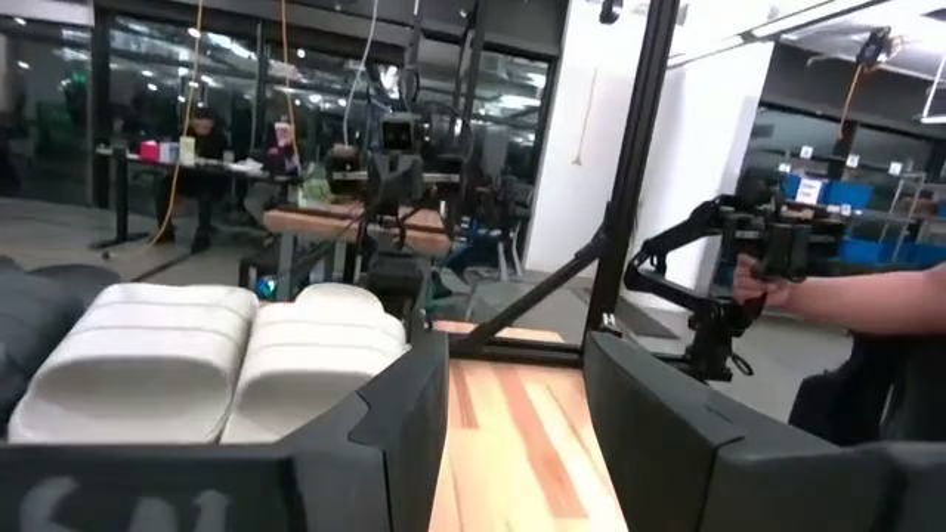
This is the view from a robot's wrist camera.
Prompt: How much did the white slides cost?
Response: The photo doesn't show a price, so I can't tell what they cost.

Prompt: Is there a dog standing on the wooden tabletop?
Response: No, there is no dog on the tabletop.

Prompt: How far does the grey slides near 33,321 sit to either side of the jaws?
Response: Approximately 25.7 centimetres to the left.

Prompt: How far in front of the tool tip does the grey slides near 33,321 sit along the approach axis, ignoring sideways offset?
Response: 14.0 centimetres from the fingertips.

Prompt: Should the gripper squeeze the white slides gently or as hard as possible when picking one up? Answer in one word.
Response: Gently

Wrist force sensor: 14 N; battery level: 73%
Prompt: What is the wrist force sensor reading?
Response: It reads 14 N.

